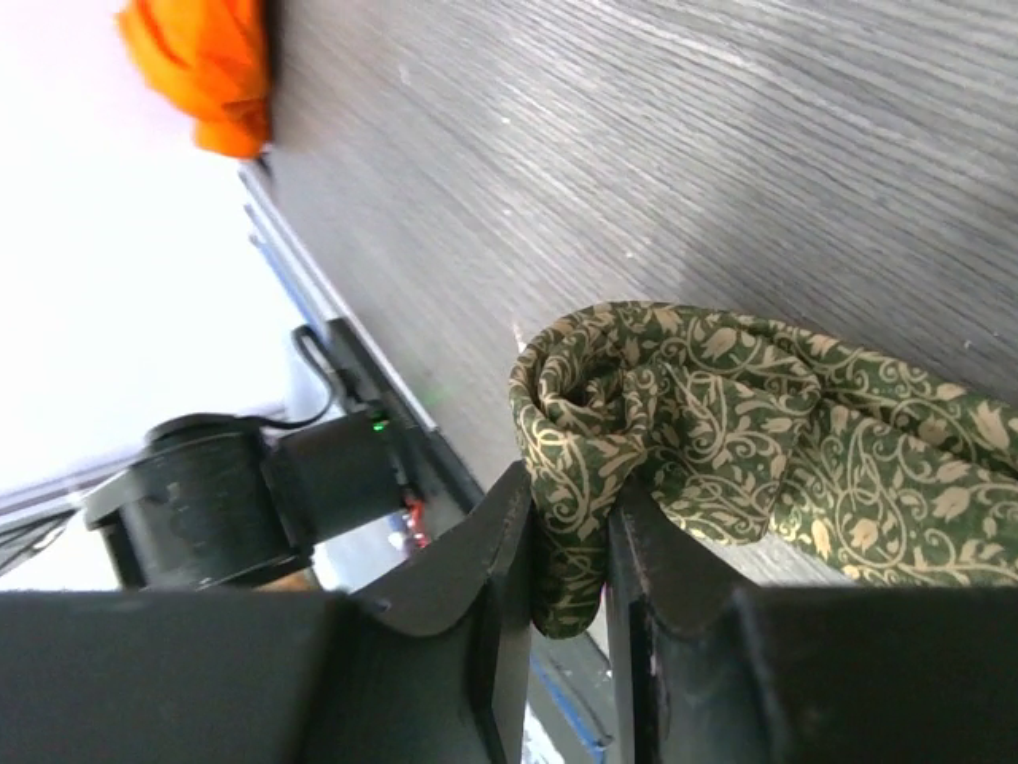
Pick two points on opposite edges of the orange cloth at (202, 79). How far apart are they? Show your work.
True size ≈ 6.5 cm
Endpoints: (147, 79), (269, 79)
Size in pixels = 269 - 147 = 122 px
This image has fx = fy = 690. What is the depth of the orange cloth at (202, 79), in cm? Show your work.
Depth = focal length · true size / size in pixels = 690 · 6.5 / 122 = 36.8 cm
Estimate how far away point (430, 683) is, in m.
0.050
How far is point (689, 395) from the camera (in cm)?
13.6
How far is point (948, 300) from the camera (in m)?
0.119
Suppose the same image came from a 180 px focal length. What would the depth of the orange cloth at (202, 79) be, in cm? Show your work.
Depth = focal length · true size / size in pixels = 180 · 6.5 / 122 = 9.6 cm
